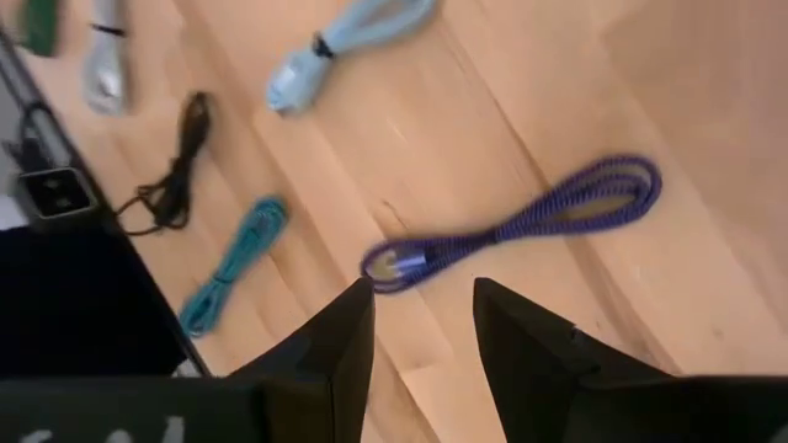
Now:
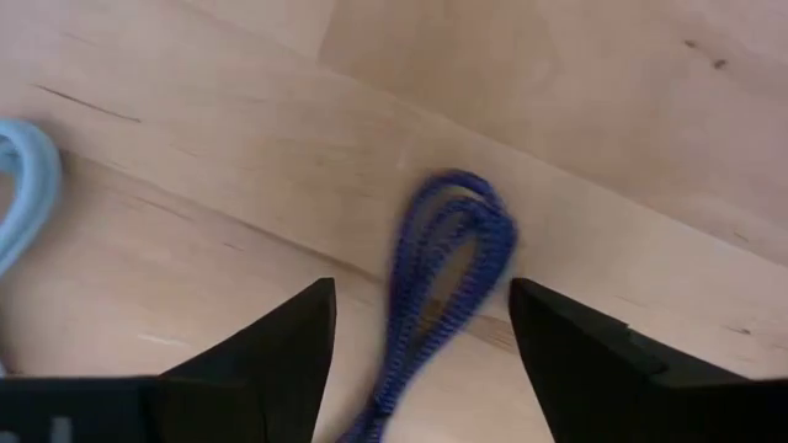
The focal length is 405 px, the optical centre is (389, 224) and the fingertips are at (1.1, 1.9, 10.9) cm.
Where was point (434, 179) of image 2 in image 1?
[629, 155]
